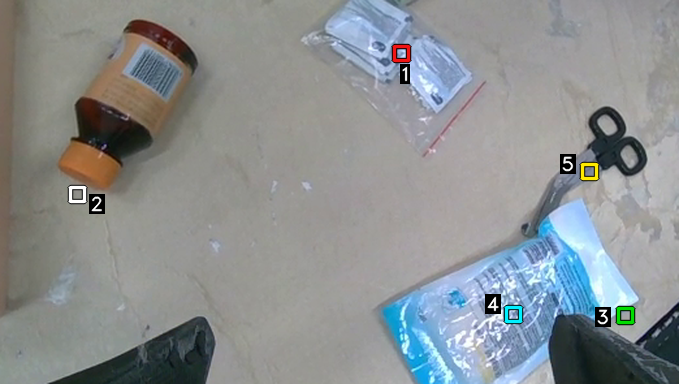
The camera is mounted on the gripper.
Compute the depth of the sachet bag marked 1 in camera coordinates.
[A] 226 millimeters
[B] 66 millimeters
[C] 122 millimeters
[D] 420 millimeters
[D]
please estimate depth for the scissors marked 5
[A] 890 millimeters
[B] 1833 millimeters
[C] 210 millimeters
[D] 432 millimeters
[D]
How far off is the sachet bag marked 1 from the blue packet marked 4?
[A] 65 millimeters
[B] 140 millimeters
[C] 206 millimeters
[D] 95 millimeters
[C]
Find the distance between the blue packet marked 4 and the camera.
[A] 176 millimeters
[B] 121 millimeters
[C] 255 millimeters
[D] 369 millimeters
[D]
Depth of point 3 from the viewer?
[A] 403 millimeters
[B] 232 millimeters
[A]
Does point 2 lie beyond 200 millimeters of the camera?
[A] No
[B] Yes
[B]
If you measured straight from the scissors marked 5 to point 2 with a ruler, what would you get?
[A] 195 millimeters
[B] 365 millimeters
[B]
